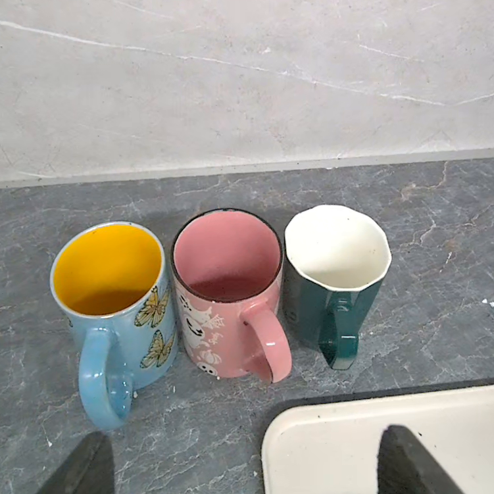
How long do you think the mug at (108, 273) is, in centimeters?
13.1 cm.
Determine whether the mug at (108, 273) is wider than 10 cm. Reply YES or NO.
NO.
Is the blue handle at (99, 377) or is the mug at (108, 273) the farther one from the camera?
The mug.
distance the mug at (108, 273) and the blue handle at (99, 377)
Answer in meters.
0.103 m.
